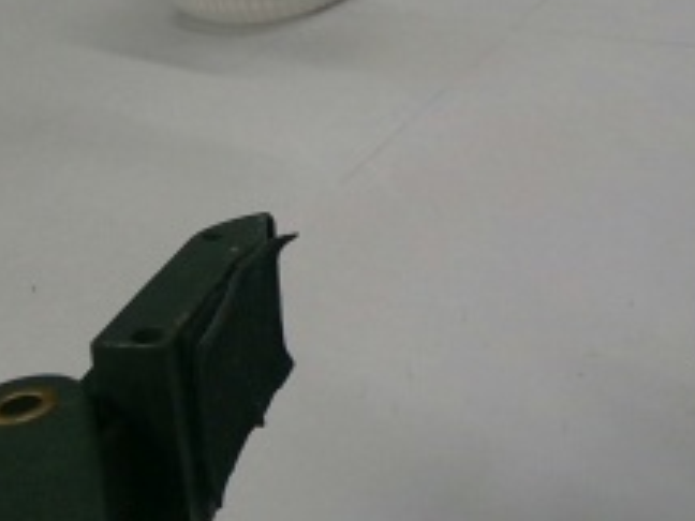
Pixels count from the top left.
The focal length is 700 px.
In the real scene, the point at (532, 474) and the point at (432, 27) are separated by 25.0 cm, point to point.
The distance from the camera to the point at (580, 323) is 18.2 cm.
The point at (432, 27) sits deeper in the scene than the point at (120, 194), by 5.7 cm.
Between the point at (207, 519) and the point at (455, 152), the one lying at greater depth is the point at (455, 152).
